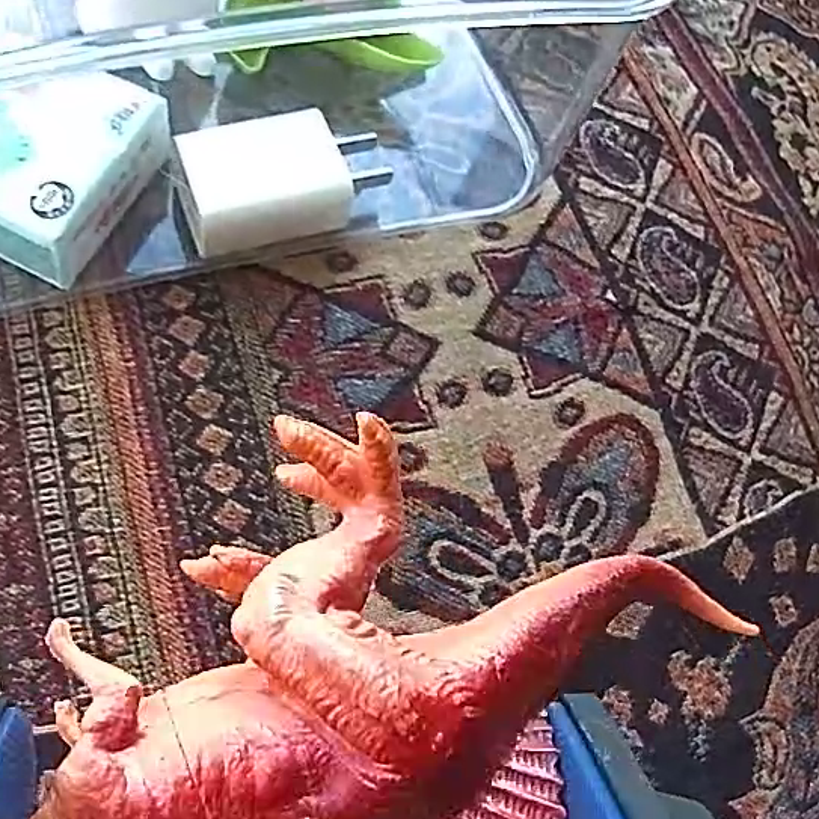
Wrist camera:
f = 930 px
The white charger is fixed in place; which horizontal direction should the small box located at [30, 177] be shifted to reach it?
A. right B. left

A. right

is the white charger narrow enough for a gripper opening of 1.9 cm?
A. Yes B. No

B. No

